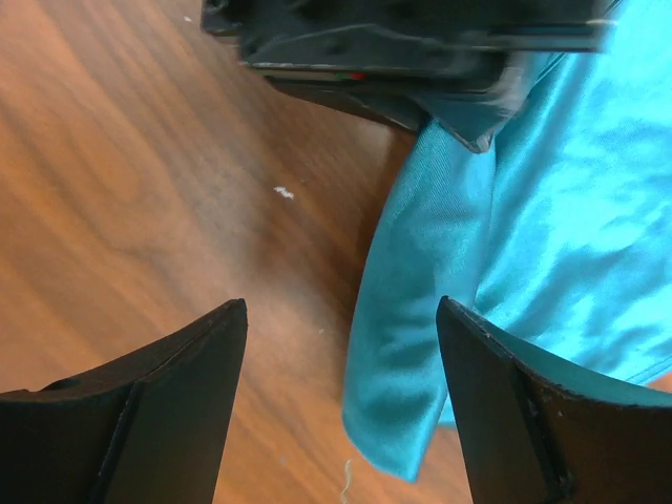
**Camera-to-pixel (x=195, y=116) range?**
165 mm

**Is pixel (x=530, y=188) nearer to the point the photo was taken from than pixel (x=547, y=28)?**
no

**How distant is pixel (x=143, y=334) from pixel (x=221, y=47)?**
134 mm

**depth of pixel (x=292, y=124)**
166 mm

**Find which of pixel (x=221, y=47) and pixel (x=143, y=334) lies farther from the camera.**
pixel (x=143, y=334)

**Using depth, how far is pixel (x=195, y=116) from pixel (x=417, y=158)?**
90 mm

